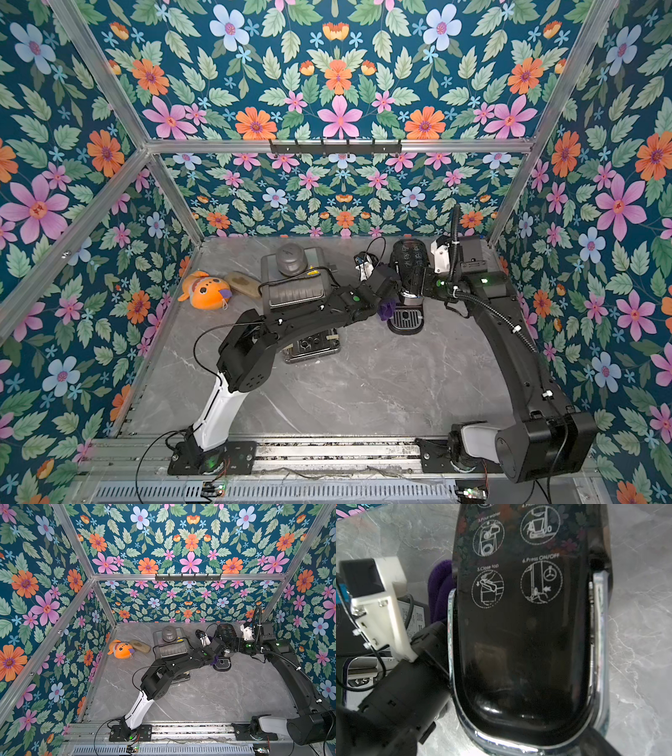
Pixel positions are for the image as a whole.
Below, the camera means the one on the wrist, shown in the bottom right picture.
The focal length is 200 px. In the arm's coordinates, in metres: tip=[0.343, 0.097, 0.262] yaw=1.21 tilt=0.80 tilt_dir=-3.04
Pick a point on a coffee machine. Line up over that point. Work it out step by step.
Coffee machine: at (522, 635)
Where the gripper would land: (561, 696)
Offset right in the image: about 0.012 m (as if seen from straight overhead; perspective puts the point's pixel left of the landing spot)
Offset up in the image: about 0.048 m
Image right, in the arm's axes = (cos(yaw), sin(yaw)) = (cos(1.21), sin(1.21)) = (0.353, 0.936)
Image up, in the arm's axes = (-sin(yaw), cos(yaw)) = (-0.936, 0.353)
Move = offset right * image right + offset up * image up = 0.012 * (0.353, 0.936) + 0.048 * (-0.936, 0.353) = (-0.041, 0.028) m
Goal = tip + move = (0.343, 0.097) + (-0.041, 0.028) = (0.302, 0.125) m
Length of the move = sqrt((-0.041)^2 + 0.028^2) = 0.050 m
Lined up to begin with (within 0.02 m)? 0.050 >= 0.02, so no
